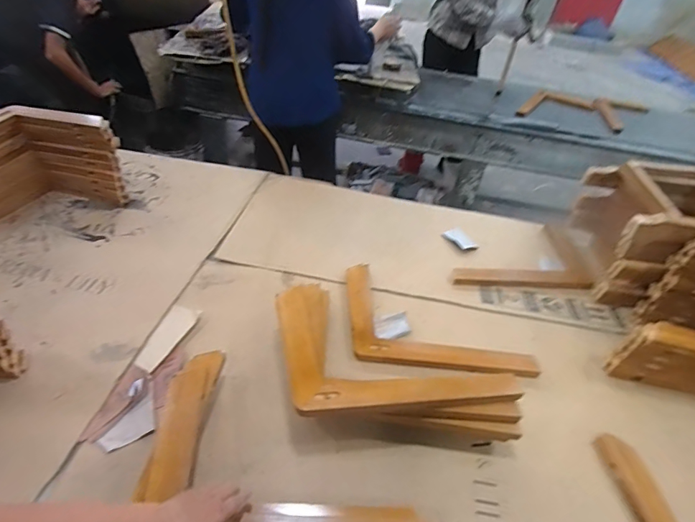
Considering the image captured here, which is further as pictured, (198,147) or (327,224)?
(198,147)

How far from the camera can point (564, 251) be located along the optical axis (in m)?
1.38

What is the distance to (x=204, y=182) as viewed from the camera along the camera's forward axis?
1450mm

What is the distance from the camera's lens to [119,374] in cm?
90.0

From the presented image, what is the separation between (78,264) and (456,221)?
1160 millimetres

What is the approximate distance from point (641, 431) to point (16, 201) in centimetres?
184.6

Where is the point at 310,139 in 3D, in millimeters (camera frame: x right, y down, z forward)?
(-171, -564, 1909)

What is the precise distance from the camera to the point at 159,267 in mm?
1151

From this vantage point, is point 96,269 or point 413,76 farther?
point 413,76

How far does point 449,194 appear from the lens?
2.30 meters

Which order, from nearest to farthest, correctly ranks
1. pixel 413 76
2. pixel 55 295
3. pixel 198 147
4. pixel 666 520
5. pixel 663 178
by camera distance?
1. pixel 666 520
2. pixel 55 295
3. pixel 663 178
4. pixel 413 76
5. pixel 198 147

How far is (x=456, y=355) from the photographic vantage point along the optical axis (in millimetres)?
978

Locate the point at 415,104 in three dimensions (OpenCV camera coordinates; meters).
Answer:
(0.329, -0.757, 1.998)

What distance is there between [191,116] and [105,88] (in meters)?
0.54

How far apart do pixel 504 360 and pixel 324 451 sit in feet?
1.54

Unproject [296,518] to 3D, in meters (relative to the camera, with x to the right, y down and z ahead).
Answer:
(-0.079, 0.396, 0.634)

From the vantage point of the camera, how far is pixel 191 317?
39.64 inches

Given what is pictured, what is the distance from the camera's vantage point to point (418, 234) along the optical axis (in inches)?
54.48

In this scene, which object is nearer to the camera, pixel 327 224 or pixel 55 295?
pixel 55 295

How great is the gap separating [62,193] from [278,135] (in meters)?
0.85

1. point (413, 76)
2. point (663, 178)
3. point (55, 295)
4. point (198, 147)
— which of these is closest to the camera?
point (55, 295)

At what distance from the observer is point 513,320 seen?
1.14 meters

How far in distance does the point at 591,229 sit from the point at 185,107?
211.0 cm
